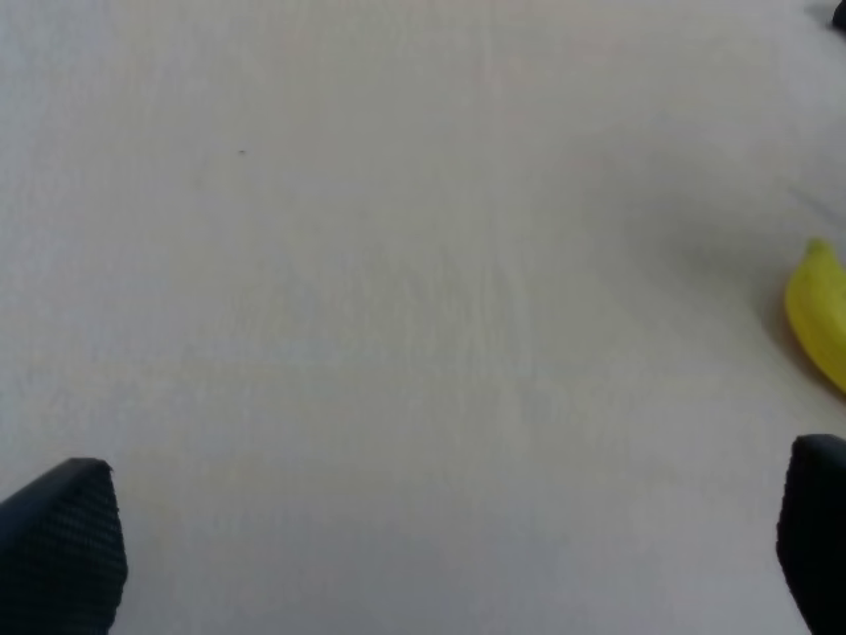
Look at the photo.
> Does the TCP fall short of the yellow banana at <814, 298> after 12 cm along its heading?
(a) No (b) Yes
(b)
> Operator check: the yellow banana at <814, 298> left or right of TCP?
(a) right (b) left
(a)
